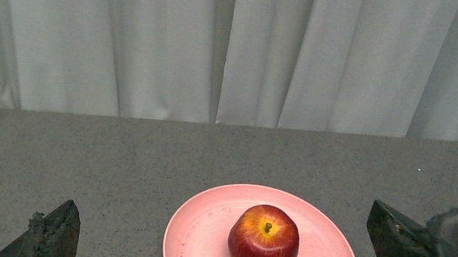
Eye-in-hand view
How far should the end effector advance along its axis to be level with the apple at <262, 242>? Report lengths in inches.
7.5
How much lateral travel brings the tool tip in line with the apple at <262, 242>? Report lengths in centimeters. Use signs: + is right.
7.0
